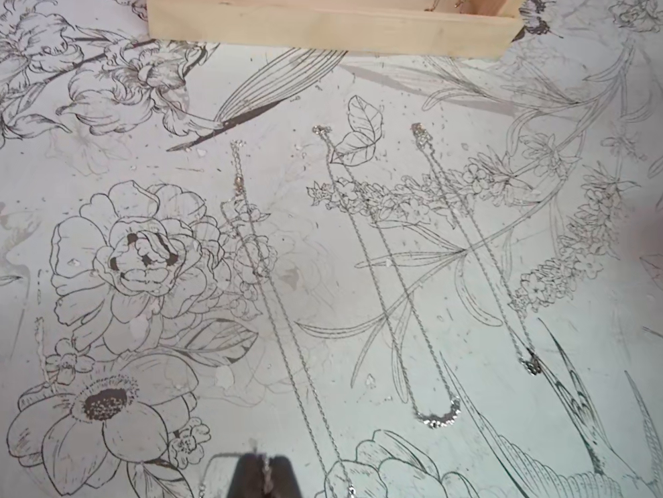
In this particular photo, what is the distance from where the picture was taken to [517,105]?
40.6cm

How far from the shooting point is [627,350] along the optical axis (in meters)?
0.344

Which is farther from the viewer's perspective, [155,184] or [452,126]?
[452,126]

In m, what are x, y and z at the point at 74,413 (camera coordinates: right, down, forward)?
(-0.139, 0.083, 0.229)

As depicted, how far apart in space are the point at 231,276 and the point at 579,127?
324mm

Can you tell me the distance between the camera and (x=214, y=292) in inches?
10.80

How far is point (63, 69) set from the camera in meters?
0.298

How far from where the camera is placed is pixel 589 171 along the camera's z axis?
399 millimetres

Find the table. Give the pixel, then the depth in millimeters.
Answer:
[620, 262], 371 millimeters

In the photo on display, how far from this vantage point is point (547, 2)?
47.2 centimetres

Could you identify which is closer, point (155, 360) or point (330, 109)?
point (155, 360)

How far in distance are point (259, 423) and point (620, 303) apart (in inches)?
10.59

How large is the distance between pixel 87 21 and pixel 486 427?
385 mm

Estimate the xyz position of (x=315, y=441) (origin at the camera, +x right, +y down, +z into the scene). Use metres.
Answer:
(-0.011, 0.101, 0.262)

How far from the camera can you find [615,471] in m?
0.309

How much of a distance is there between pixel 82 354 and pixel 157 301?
4.9cm

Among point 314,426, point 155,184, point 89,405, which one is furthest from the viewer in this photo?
point 155,184

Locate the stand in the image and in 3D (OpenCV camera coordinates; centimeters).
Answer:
(331, 18), at (-0.2, -16.7, 34.3)

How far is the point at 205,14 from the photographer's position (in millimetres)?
318
